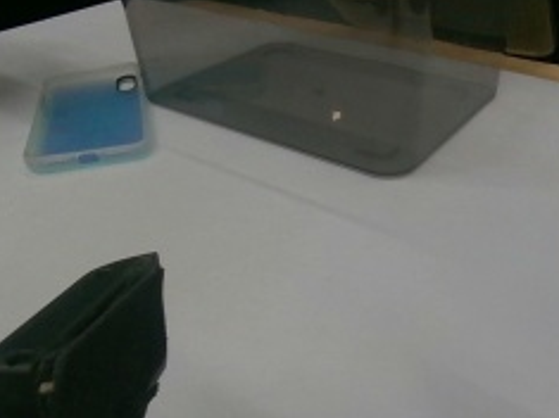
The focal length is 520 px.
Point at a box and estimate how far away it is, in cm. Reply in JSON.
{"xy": [291, 55], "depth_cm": 28.4}
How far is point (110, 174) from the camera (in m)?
0.307
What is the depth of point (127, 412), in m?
0.077
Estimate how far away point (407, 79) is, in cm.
26.0
